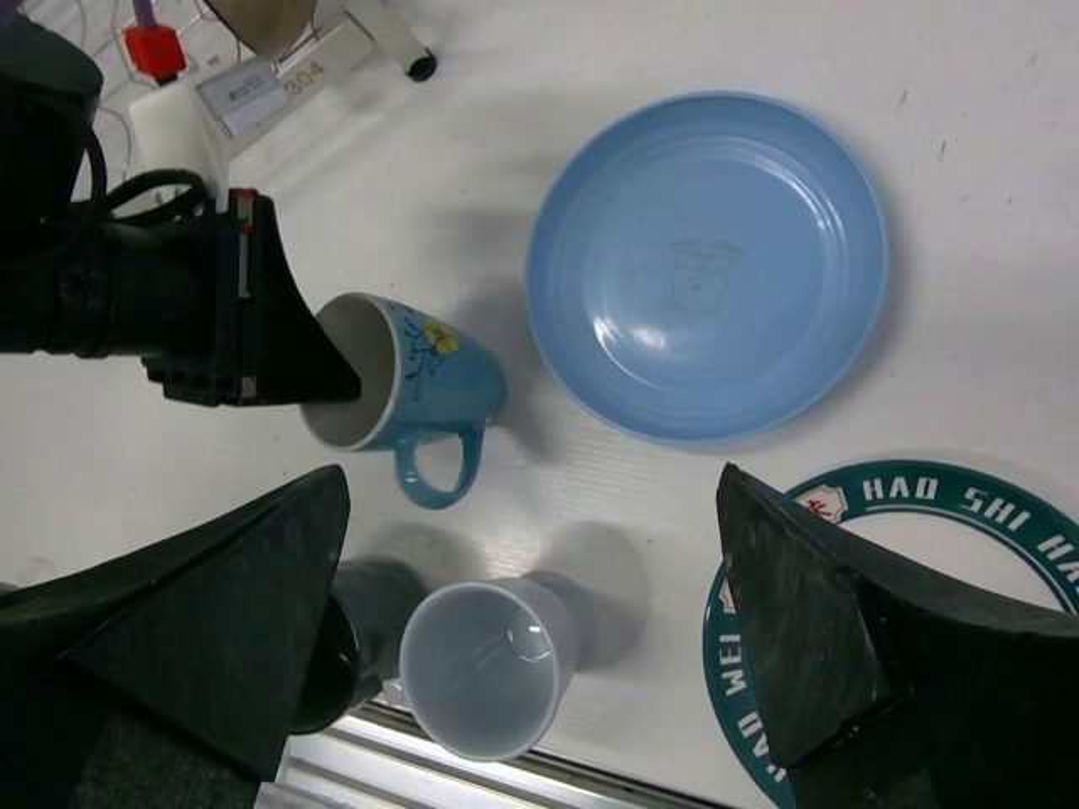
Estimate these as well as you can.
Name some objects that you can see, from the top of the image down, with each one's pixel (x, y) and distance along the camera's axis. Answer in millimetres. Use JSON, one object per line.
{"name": "blue plate", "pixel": [707, 268], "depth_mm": 386}
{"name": "dark cup", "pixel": [370, 607], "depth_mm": 375}
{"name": "white cup", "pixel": [488, 668], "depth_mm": 365}

